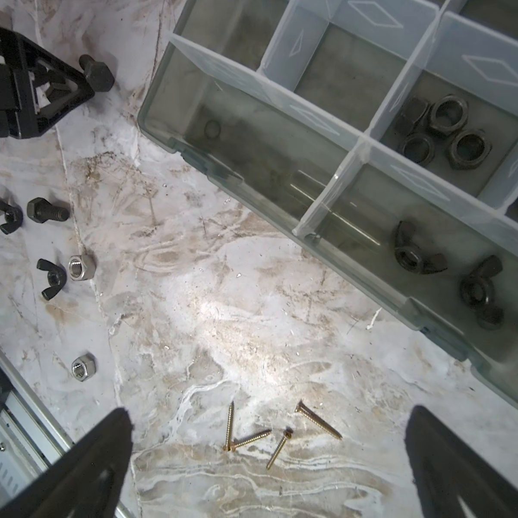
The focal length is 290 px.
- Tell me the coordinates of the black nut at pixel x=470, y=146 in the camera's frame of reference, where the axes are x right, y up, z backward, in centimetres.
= [12.4, 6.4, -18.0]
